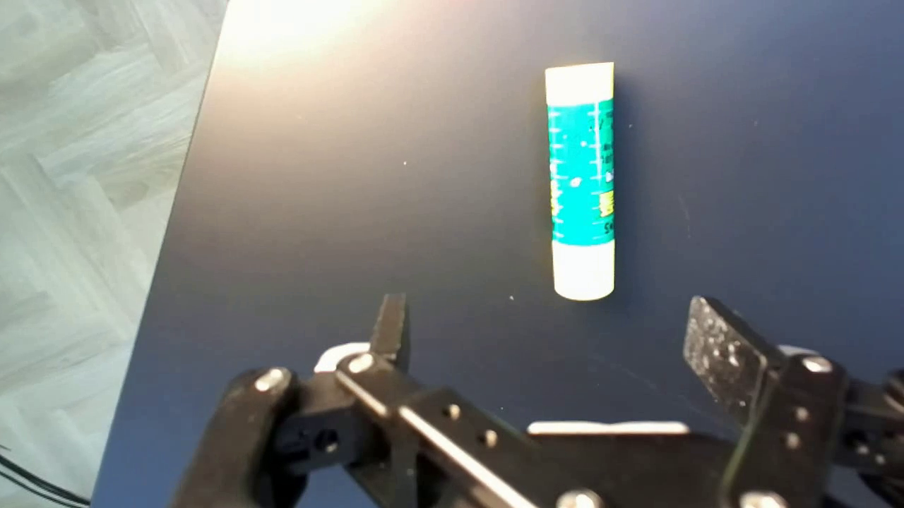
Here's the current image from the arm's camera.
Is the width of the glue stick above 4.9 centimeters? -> no
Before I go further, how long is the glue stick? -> 11.6 centimeters
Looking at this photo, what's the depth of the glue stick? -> 24.2 centimeters
